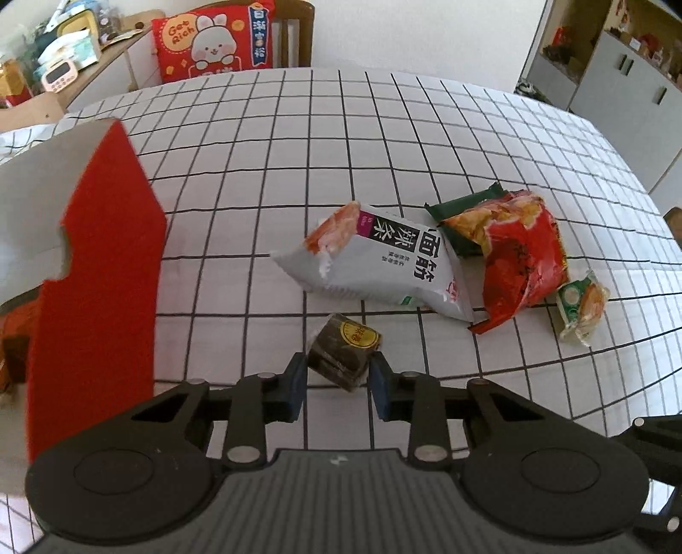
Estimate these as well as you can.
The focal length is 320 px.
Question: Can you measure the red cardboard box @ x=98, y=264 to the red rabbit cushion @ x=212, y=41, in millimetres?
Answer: approximately 844 mm

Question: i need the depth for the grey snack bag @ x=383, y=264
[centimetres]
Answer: approximately 18.6 cm

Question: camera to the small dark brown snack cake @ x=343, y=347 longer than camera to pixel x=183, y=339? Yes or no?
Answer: no

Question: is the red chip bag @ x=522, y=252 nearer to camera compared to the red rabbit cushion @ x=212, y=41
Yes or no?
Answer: yes

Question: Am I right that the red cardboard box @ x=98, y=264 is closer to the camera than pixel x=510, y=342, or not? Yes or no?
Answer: yes

